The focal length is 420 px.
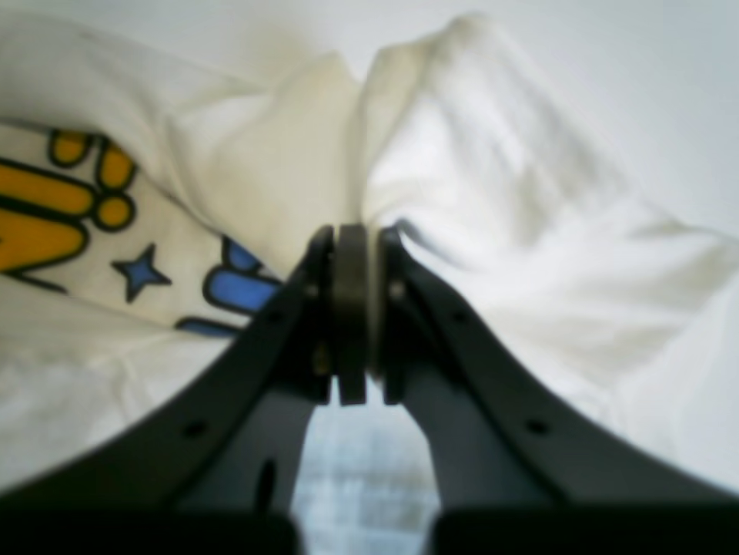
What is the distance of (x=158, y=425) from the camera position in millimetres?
60

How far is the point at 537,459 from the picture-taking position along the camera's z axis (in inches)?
2.15

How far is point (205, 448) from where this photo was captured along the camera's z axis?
0.185 feet

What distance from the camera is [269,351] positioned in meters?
0.077

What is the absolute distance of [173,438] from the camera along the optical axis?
58 mm

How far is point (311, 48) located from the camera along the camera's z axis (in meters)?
0.233

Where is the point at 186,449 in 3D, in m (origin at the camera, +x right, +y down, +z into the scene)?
(-0.024, 0.023, 0.056)

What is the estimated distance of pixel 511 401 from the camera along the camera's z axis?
6.5 centimetres

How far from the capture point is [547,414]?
6.3 cm

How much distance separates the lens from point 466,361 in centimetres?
7.4
